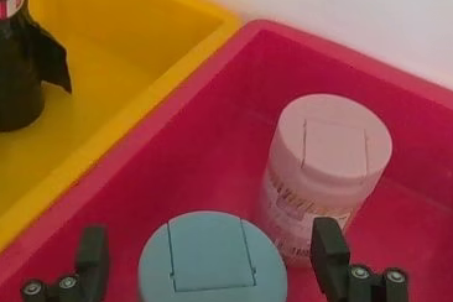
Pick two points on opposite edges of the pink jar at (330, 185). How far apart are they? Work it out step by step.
Real size ≈ 4.6 cm
Edges: (269, 155), (364, 202)
Size in pixels = √((364 − 269)² + (202 − 155)²) = 106 px
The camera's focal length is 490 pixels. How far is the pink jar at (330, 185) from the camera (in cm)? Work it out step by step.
Depth = focal length × real size ÷ size in pixels = 490 × 4.6 ÷ 106 = 21.3 cm
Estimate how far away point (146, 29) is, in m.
0.327
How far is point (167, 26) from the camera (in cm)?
31.5
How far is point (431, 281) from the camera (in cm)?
25.1
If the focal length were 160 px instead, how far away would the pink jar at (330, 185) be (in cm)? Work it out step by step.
Depth = focal length × real size ÷ size in pixels = 160 × 4.6 ÷ 106 = 6.9 cm
